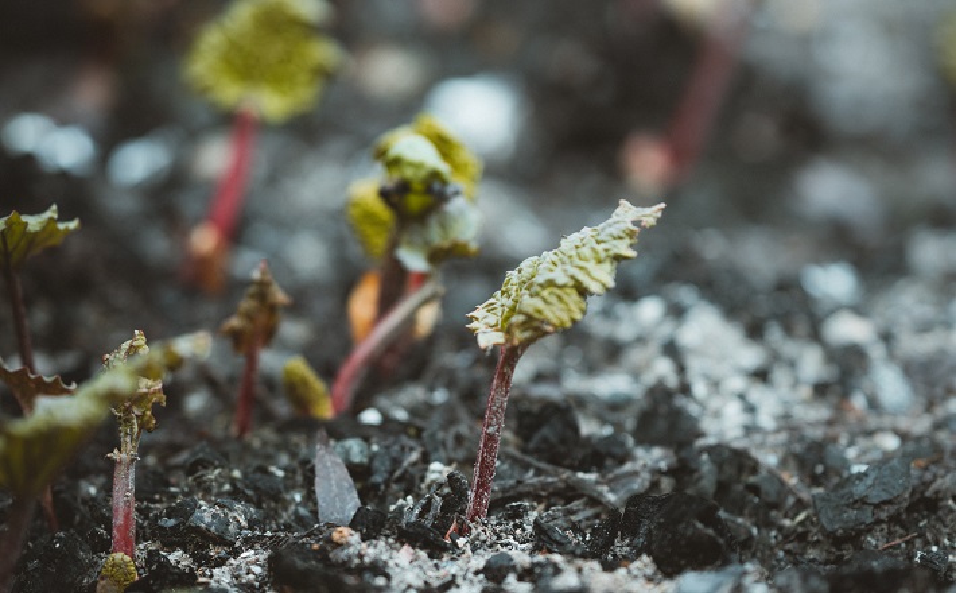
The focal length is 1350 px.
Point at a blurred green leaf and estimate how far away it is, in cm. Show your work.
Position in the image: (440, 236)
Endpoints: (399, 260), (480, 213)
Apparent size = √((480 - 399)² + (260 - 213)²) = 94 px
Real size ≈ 2.7 cm
Distance = focal length · real size / apparent size = 1350 · 2.7 / 94 = 38.8 cm
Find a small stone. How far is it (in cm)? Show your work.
Position in the image: (865, 497)
Endpoints: (820, 520), (909, 473)
Apparent size = √((909 - 820)² + (520 - 473)²) = 101 px
Real size ≈ 2.6 cm
Distance = focal length · real size / apparent size = 1350 · 2.6 / 101 = 34.8 cm
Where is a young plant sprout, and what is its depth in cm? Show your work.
Position in the image: (544, 316)
Endpoints: (466, 518), (622, 200)
Apparent size = √((622 - 466)² + (518 - 200)²) = 354 px
Real size ≈ 8.3 cm
Distance = focal length · real size / apparent size = 1350 · 8.3 / 354 = 31.7 cm
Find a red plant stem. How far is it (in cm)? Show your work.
Position in the image: (492, 431)
Endpoints: (473, 520), (510, 345)
Apparent size = √((510 - 473)² + (520 - 345)²) = 179 px
Real size ≈ 4.4 cm
Distance = focal length · real size / apparent size = 1350 · 4.4 / 179 = 33.2 cm
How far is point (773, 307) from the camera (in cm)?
47.6
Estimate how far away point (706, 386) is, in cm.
42.6
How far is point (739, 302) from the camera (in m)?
0.473
